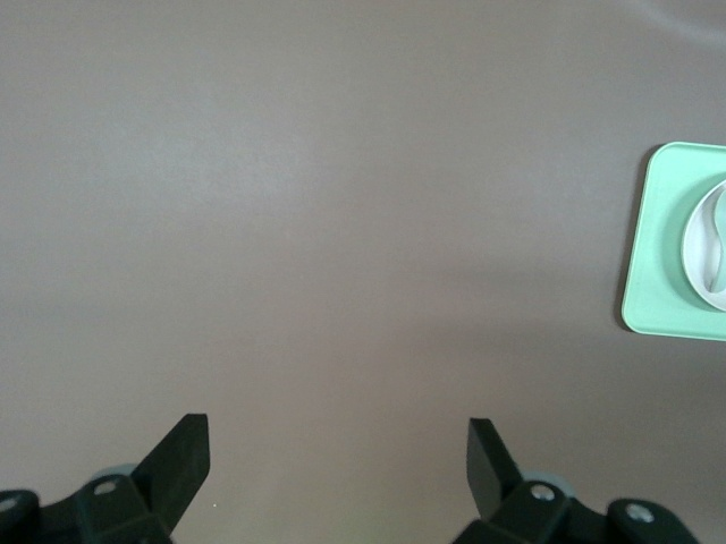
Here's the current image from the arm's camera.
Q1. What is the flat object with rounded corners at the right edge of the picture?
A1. It is a tray.

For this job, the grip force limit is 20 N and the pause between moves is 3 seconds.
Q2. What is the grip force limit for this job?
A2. 20 N

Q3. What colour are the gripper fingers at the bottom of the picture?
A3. Black

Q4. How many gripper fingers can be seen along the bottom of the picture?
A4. There are two gripper fingers.

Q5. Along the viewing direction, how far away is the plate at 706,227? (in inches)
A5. 22.9 inches

